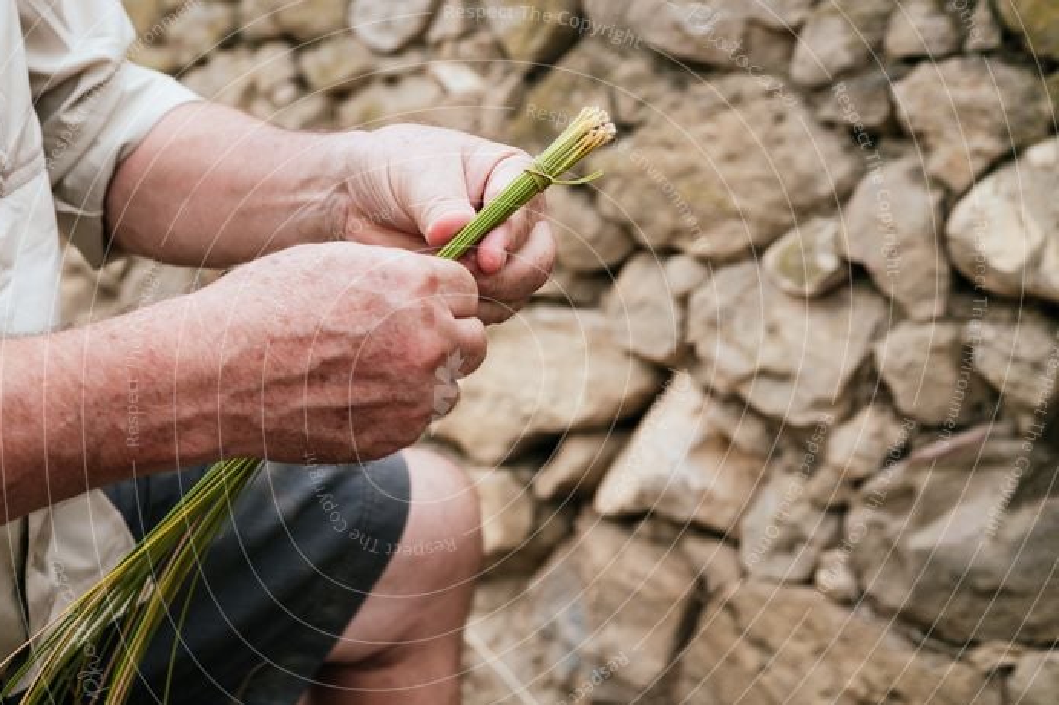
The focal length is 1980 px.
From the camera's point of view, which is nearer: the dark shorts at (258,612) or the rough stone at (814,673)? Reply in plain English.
Between the dark shorts at (258,612) and the rough stone at (814,673), the one closer to the camera is the dark shorts.
